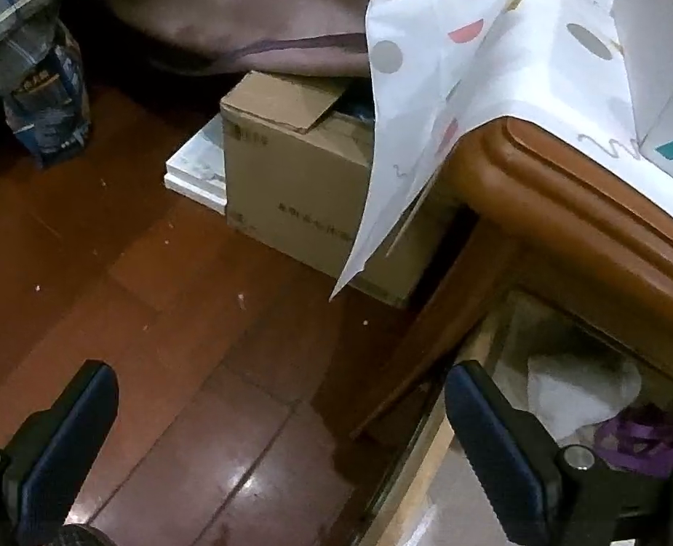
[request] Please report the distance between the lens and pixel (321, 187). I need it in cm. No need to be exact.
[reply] Roughly 52 centimeters from the viewpoint.
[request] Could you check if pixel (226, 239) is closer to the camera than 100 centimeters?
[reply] Yep.
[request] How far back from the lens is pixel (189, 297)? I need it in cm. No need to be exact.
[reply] 61 centimeters or so.
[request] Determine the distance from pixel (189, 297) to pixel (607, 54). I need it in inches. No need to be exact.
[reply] It's about 23 inches.
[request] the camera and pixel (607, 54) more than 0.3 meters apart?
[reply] Nope.
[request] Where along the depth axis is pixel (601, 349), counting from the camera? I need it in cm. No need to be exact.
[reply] Pixel (601, 349) sits about 31 centimeters away.
